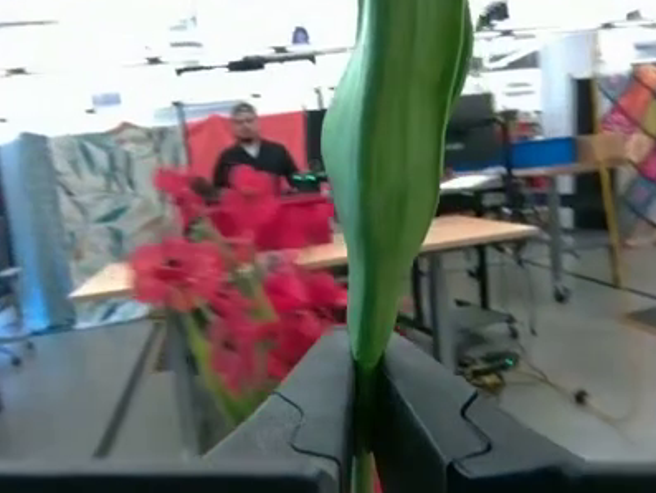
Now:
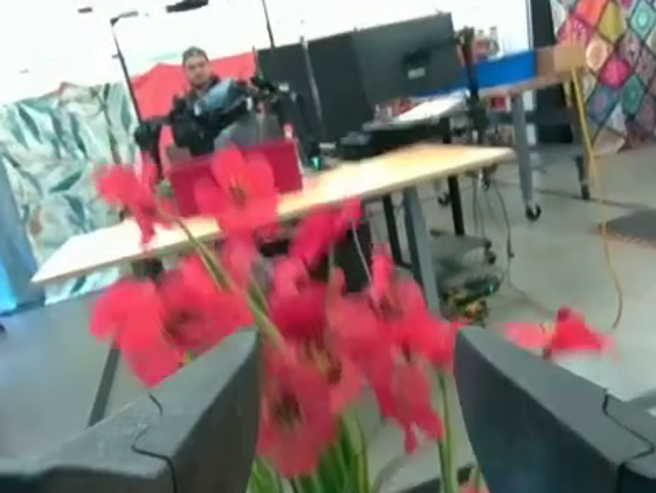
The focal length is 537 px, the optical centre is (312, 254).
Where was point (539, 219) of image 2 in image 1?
[567, 301]
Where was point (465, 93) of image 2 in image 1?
[500, 171]
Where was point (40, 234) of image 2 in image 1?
[80, 260]
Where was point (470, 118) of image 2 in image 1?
[505, 195]
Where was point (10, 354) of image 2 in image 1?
[35, 371]
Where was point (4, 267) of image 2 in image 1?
[41, 287]
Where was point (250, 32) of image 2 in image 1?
[301, 94]
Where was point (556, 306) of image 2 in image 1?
[573, 388]
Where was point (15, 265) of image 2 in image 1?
[53, 287]
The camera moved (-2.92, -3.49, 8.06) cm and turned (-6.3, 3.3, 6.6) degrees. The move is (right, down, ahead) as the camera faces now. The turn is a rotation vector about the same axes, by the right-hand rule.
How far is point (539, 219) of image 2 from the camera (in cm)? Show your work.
In image 1: (567, 301)
Lens distortion: small
With the camera's turn undone = (567, 301) rotated by (6.3, -3.3, -6.6) degrees = (530, 214)
Disparity in x = 530 - 539 = -9 px, too small to triangulate
Depth ~ 380.5 cm
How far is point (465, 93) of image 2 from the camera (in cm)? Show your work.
In image 1: (500, 171)
Lens distortion: small
With the camera's turn undone = (500, 171) rotated by (6.3, -3.3, -6.6) degrees = (456, 92)
Disparity in x = 456 - 465 = -9 px, too small to triangulate
Depth ~ 295.3 cm
